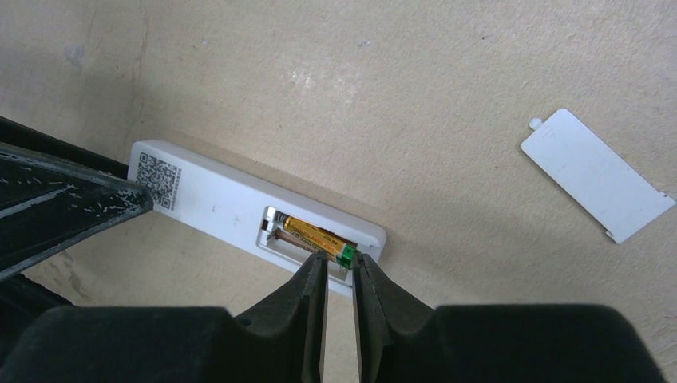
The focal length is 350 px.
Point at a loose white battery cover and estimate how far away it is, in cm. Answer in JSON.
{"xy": [594, 176], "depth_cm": 14.8}
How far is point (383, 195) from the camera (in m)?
0.18
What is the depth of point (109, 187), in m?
0.16
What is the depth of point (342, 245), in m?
0.16
